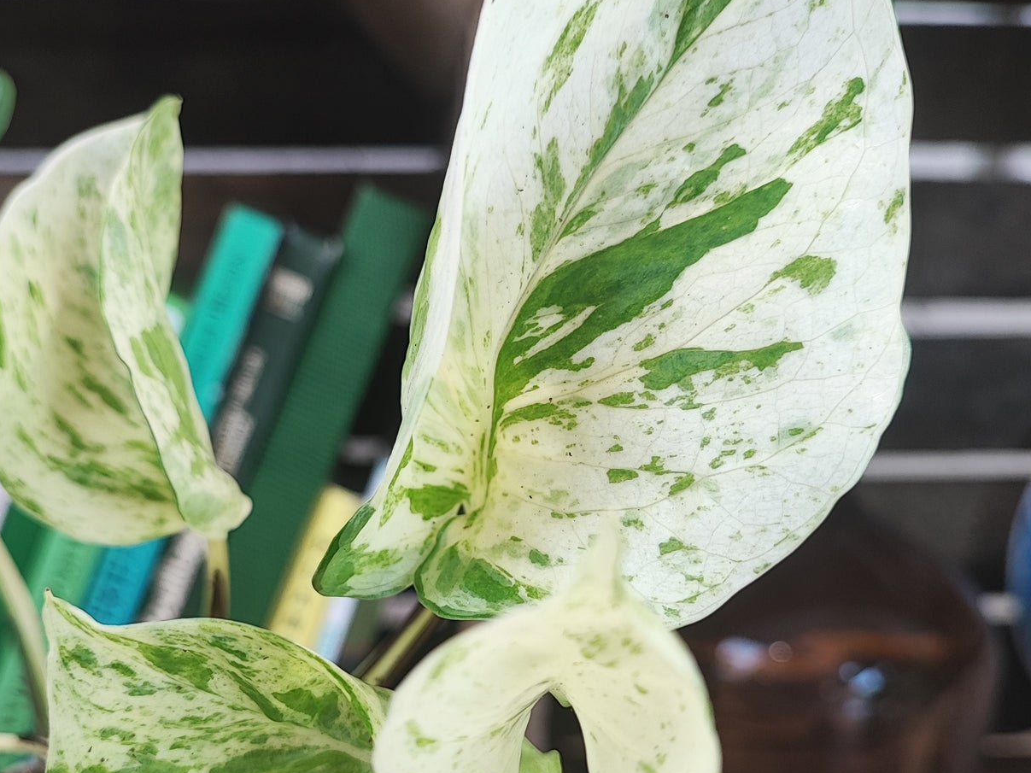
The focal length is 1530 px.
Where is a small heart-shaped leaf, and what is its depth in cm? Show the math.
Pixel: (95, 348)
Opposite edges: (84, 136), (107, 543)
Size in the image = √((107 − 84)² + (543 − 136)²) = 408 px
Real size ≈ 7.4 cm
Depth = focal length × real size ÷ size in the image = 1530 × 7.4 ÷ 408 = 27.8 cm
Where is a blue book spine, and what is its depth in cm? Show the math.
Pixel: (207, 376)
Opposite edges: (108, 622), (258, 214)
Size in the image = √((258 − 108)² + (622 − 214)²) = 435 px
Real size ≈ 12.5 cm
Depth = focal length × real size ÷ size in the image = 1530 × 12.5 ÷ 435 = 44.0 cm
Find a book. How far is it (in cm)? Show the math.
Pixel: (325, 392)
Opposite edges: (237, 619), (399, 200)
Size in the image = √((399 − 237)² + (619 − 200)²) = 449 px
Real size ≈ 13.2 cm
Depth = focal length × real size ÷ size in the image = 1530 × 13.2 ÷ 449 = 45.0 cm
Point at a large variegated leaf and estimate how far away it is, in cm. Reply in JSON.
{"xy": [656, 254], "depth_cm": 22.7}
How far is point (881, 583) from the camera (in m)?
0.418
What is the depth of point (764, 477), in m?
0.228
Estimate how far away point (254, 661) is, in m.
0.233
